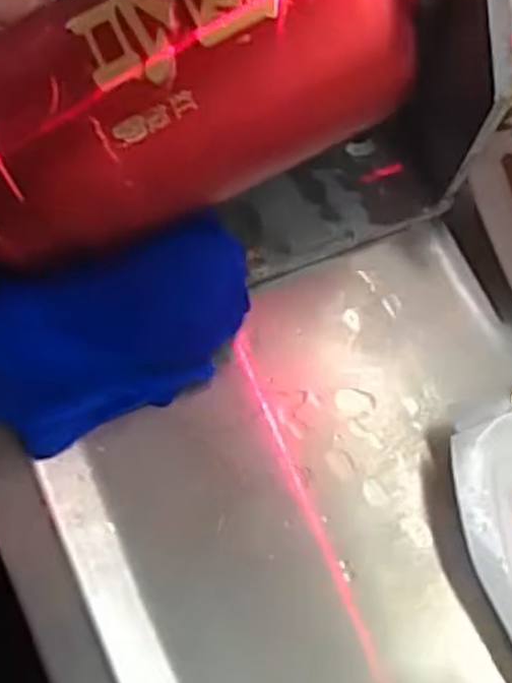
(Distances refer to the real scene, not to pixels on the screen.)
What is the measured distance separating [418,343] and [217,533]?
0.12 m

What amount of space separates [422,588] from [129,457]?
0.438 ft

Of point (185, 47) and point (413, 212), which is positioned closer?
point (185, 47)

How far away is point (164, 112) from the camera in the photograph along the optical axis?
10.31 inches

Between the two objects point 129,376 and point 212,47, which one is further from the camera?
point 129,376

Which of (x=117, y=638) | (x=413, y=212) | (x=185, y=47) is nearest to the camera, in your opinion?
(x=185, y=47)

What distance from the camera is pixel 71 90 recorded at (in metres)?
0.26

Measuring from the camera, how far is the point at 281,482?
0.34 metres

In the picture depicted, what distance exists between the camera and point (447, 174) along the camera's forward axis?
350mm

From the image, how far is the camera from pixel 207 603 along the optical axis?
12.82 inches

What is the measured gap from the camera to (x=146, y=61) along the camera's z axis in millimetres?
255

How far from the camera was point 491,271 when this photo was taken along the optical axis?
39.7 centimetres

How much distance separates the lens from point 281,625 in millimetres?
323

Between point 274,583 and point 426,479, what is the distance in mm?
78

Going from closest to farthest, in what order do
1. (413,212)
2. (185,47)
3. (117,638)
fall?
(185,47) → (117,638) → (413,212)

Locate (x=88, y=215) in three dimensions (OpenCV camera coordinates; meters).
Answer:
(-0.058, -0.044, 0.296)

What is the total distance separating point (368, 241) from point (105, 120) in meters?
0.15

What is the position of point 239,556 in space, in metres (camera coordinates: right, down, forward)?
(-0.007, 0.088, 0.331)

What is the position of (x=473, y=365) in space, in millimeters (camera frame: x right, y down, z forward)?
(100, 11, 367)

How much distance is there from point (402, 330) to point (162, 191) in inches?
5.36

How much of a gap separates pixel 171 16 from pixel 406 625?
0.24 m

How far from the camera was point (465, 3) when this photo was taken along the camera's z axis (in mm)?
289
